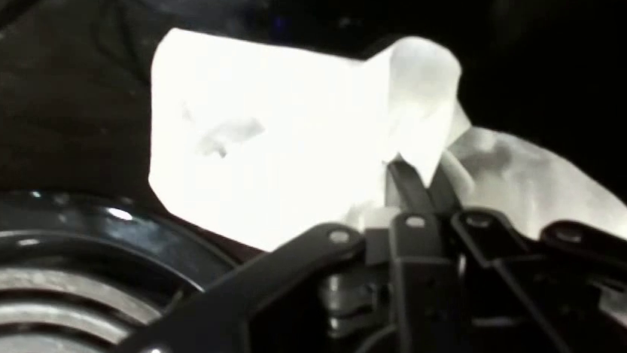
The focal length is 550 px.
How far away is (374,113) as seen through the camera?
15.9 cm

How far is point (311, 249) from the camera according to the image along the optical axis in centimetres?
11.6

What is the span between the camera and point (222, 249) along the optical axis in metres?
0.183

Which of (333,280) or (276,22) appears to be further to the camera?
(276,22)

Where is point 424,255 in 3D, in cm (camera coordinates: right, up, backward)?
(2.2, -1.5, -10.9)

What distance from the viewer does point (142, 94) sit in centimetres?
17.1

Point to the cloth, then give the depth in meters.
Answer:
[278, 132], 0.167 meters

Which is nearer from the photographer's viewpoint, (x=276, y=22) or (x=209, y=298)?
(x=209, y=298)

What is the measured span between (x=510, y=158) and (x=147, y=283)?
0.121 meters

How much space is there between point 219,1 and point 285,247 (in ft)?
0.274

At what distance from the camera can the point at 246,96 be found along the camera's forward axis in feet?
0.548

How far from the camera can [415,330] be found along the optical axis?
8.5 centimetres

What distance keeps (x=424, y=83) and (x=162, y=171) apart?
0.278 ft

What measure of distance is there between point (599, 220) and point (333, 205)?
0.264 feet

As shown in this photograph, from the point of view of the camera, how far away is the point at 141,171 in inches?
7.00

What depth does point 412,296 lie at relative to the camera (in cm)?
9.4

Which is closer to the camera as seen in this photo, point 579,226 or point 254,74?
point 579,226

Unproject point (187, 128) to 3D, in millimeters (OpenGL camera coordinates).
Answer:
(-39, 15, -170)
